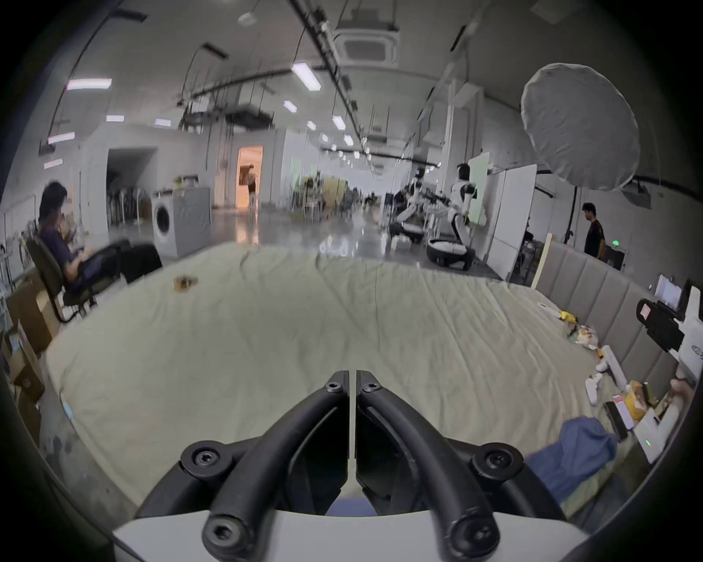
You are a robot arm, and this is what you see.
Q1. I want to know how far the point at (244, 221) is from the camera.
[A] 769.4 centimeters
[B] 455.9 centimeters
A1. B

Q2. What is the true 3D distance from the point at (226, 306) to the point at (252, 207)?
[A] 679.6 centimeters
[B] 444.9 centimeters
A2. A

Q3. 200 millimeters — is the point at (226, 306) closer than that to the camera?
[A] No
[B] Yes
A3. A

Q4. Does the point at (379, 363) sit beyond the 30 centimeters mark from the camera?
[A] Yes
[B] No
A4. A

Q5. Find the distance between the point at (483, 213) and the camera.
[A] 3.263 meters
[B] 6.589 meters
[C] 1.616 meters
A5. A

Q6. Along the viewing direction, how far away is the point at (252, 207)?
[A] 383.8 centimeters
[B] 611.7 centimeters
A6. B

